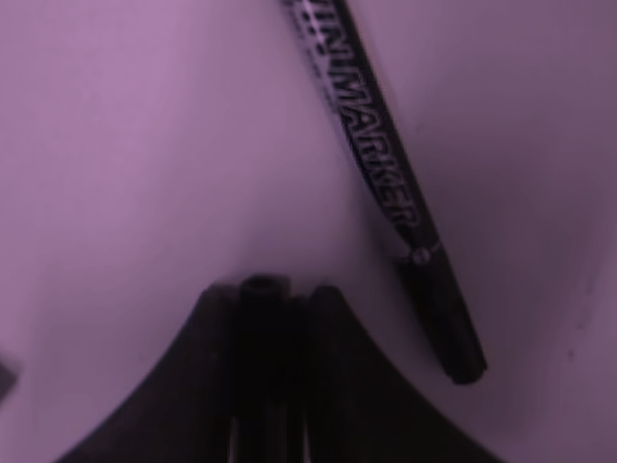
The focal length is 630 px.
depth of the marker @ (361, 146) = 103 mm
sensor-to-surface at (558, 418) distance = 132 mm
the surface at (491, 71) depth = 107 mm
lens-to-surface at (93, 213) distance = 114 mm
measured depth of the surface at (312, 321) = 106 mm
